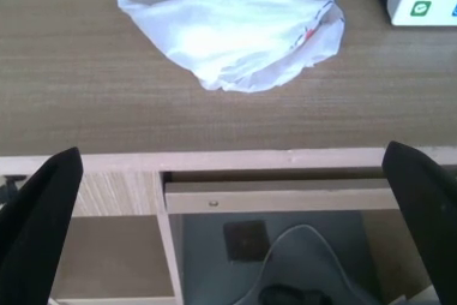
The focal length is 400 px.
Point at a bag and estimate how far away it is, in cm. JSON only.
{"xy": [244, 35], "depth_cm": 33.5}
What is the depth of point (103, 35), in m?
0.420
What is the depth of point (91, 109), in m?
0.362
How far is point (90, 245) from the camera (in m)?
0.894
